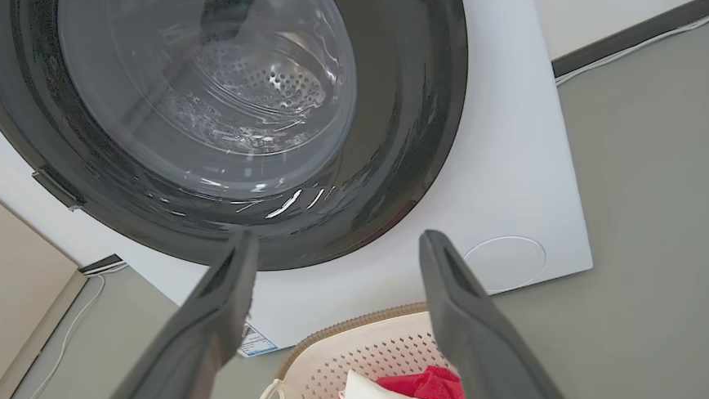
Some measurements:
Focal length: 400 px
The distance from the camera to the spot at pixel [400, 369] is 0.545 meters.
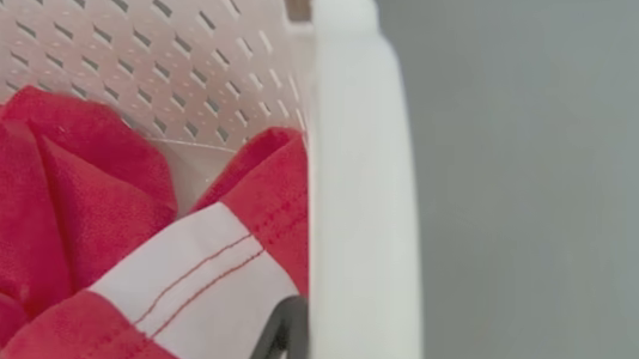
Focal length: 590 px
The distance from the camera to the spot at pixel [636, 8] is 0.253 meters.
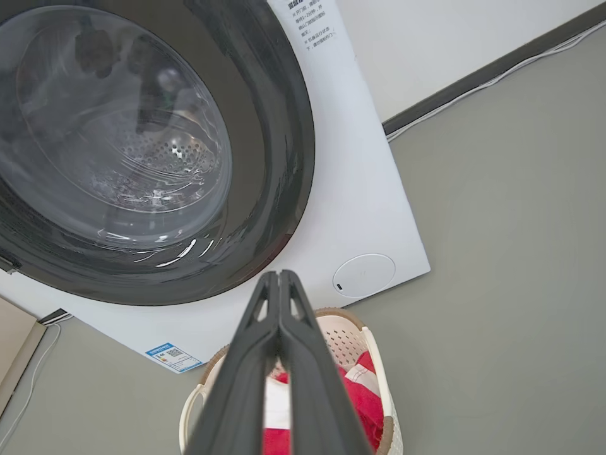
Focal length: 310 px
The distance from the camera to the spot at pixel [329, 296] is 0.593 meters.
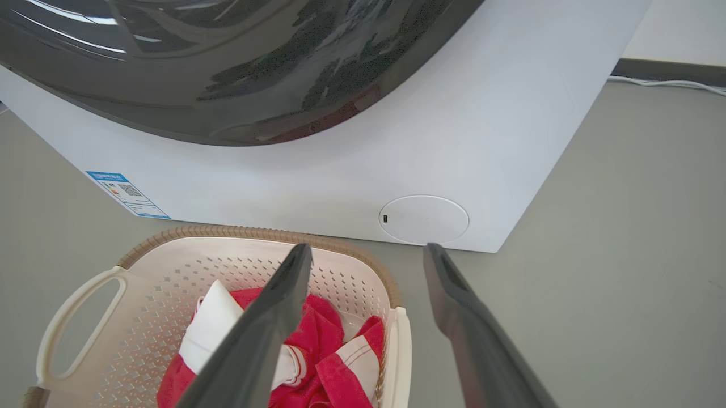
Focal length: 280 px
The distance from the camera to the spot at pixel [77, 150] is 0.332 meters.
